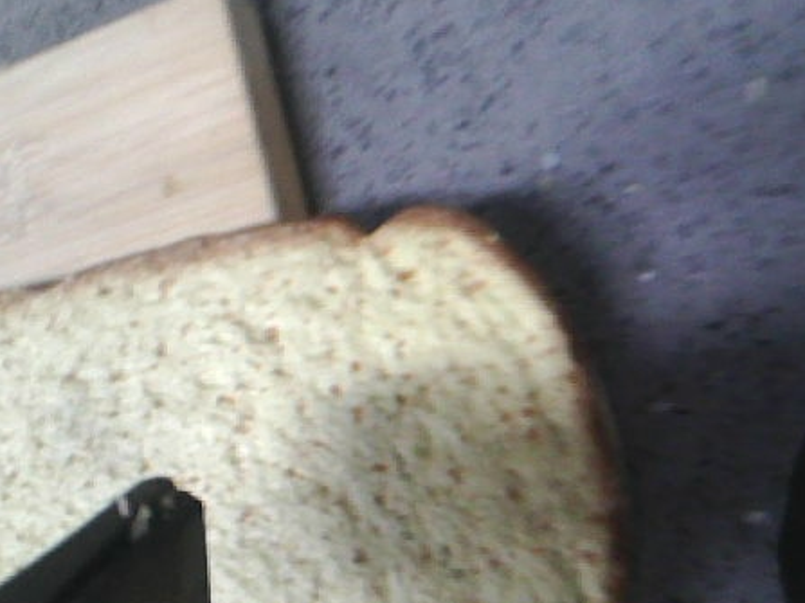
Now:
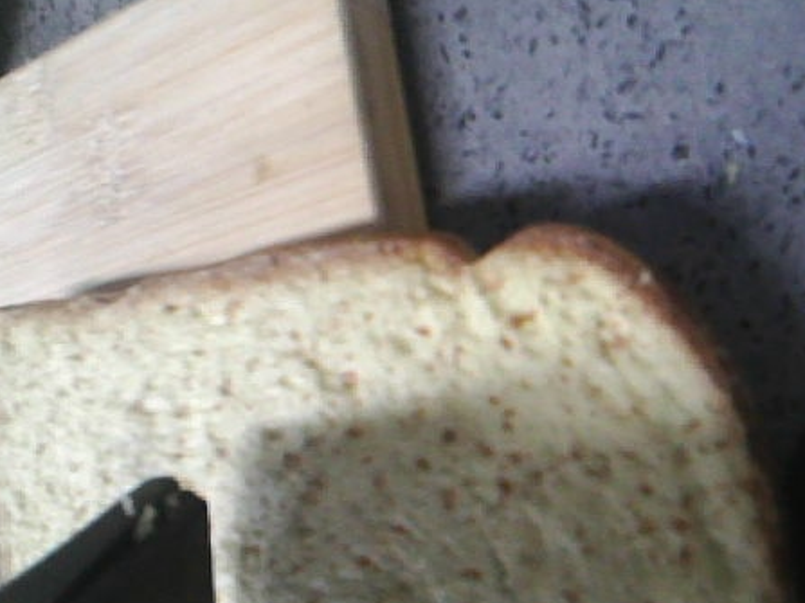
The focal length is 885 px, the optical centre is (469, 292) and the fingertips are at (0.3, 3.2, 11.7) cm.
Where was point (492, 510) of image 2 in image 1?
[392, 418]
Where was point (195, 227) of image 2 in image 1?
[105, 236]
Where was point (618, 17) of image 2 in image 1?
[454, 77]
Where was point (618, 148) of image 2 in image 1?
[461, 170]
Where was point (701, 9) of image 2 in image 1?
[514, 73]
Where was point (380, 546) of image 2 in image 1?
[304, 459]
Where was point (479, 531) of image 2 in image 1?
[383, 434]
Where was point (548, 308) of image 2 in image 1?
[425, 265]
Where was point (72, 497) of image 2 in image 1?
[2, 465]
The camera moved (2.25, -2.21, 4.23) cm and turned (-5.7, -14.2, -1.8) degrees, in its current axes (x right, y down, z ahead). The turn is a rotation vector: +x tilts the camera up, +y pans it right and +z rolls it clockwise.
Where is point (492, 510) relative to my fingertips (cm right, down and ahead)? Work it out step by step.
Same point in image 1: (392, 418)
Lens distortion: small
Without the rotation = (392, 418) rotated by (5.7, 14.2, 1.8) degrees = (610, 330)
Disparity in y = 330 - 510 = -180 px
Pixels from centre = 330 - 292 = 38 px
Depth = (focal length * move down - pixels from centre * move ahead) / disparity = (885 * (-2.21) - 38 * 4.23) / (-180) = (-1955.85 - 160.74) / (-180) = -2116.59 / (-180) = 11.8 cm
Right of the camera = (x - centre x) * depth / focal length = (492 - 469) * 11.8 / 885 = 0.3 cm
Down from the camera = (y - centre y) * depth / focal length = (510 - 292) * 11.8 / 885 = 2.9 cm
From the fingertips = (right, down, depth) - fingertips = (0.3, 2.9, 11.8) - (0.3, 3.2, 11.7) = (0.0, -0.3, 0.1) cm
Between the fingers? yes
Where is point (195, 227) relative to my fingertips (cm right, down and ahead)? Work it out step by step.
Same point in image 1: (105, 236)
Lens distortion: small
Without the rotation = (105, 236) rotated by (5.7, 14.2, 1.8) degrees = (343, 146)
Disparity in x = 343 - 195 = 148 px
Pixels from centre = 343 - 469 = -126 px
Depth = (focal length * move right - pixels from centre * move ahead) / disparity = (885 * 2.25 - (-126) * 4.23) / 148 = (1991.25 - (-532.98)) / 148 = 2524.23 / 148 = 17.1 cm
Right of the camera = (x - centre x) * depth / focal length = (195 - 469) * 17.1 / 885 = -5.3 cm
Down from the camera = (y - centre y) * depth / focal length = (227 - 292) * 17.1 / 885 = -1.3 cm
From the fingertips = (right, down, depth) - fingertips = (-5.3, -1.3, 17.1) - (0.3, 3.2, 11.7) = (-5.6, -4.5, 5.4) cm
Between the fingers? no
